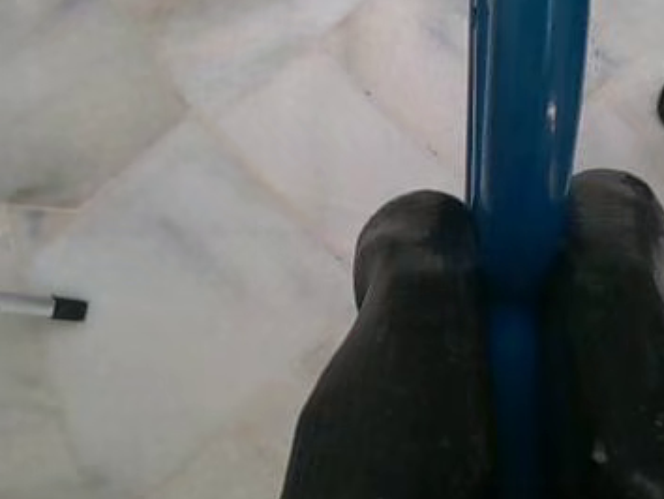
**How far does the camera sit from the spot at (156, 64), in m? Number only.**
0.862

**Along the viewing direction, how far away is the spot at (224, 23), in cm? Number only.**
84.3

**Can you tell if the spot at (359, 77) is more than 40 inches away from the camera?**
no

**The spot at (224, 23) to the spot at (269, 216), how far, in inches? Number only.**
8.9

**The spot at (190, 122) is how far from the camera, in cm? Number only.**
84.1

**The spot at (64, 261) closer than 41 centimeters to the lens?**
no

